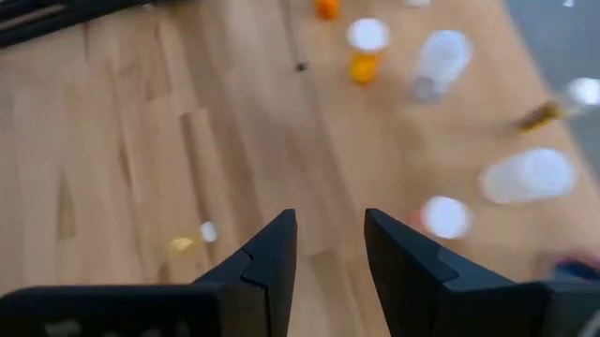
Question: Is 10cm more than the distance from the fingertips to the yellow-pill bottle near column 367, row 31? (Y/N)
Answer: N.

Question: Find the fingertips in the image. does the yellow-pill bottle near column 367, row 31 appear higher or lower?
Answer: Higher.

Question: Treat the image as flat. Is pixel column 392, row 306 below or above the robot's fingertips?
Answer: Below.

